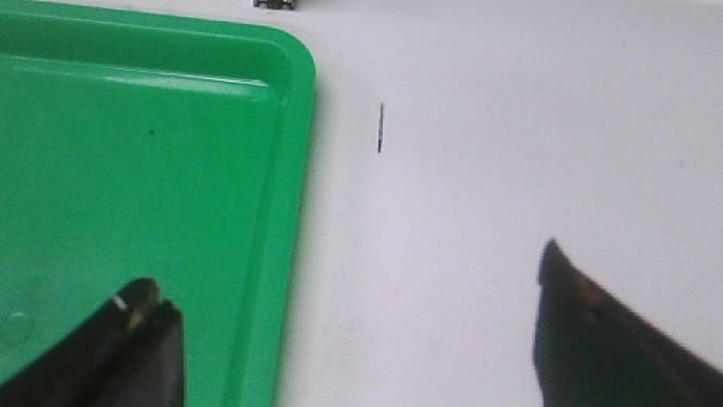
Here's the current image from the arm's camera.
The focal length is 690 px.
Question: Should a planner that only sees the right half of the picture be able to grasp the green tray near <82, 150>?
Answer: No

Question: In a 1x2 grid whose cells are indexed by increasing x, which cell contains the green tray near <82, 150>, column 0 or column 1?
Answer: Column 0

